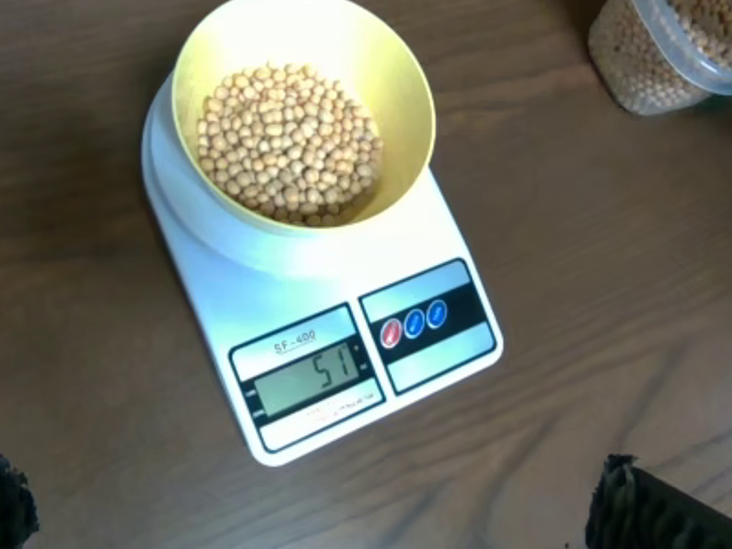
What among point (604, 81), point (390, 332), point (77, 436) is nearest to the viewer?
point (77, 436)

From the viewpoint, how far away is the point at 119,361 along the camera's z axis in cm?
28.7

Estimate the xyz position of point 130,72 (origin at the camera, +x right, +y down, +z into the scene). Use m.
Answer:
(-0.134, -0.115, 0.330)

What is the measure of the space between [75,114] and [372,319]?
0.20 m

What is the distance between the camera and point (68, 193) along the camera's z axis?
30.1cm

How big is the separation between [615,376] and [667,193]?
13.9 cm

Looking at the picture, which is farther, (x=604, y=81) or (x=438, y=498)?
(x=604, y=81)

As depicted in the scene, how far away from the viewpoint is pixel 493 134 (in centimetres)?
39.4

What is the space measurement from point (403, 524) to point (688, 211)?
11.44 inches

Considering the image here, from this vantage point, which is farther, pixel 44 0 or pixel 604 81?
pixel 604 81

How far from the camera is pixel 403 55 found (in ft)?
0.94

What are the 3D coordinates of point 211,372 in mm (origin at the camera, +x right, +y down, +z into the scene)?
(-80, 50, 299)

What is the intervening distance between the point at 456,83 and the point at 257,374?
233 millimetres

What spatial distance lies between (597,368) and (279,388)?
19.9cm

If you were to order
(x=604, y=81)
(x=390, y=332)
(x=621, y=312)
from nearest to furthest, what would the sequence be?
(x=390, y=332) → (x=621, y=312) → (x=604, y=81)

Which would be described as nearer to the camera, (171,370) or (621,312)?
(171,370)

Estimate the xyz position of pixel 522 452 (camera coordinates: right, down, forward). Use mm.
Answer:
(87, 101, 341)

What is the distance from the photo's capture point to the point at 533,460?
0.34m

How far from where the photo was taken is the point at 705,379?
1.289 ft

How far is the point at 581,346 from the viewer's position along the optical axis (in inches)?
14.61

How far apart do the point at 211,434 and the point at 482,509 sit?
0.498 feet

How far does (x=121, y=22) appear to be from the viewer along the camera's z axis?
0.34 m

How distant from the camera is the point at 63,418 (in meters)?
0.27
